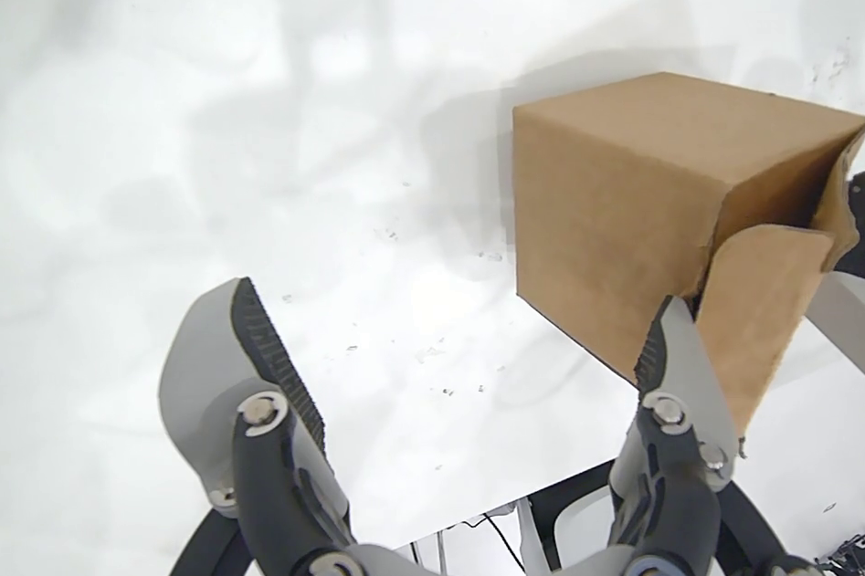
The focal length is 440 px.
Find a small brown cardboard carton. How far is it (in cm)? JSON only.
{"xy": [659, 184], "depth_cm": 11.4}
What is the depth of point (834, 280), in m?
0.13
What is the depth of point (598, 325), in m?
0.16
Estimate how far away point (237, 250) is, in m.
0.17
